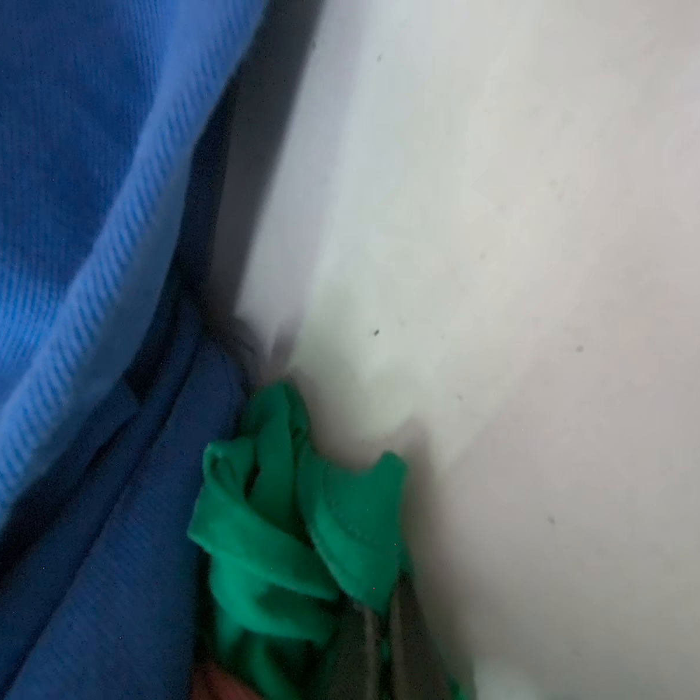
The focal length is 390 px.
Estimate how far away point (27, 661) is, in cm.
8.1
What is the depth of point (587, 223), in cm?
6.4
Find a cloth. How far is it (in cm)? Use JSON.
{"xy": [296, 521], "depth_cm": 10.0}
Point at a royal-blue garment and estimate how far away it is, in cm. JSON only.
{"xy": [23, 118], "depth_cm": 8.2}
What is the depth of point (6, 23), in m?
0.080
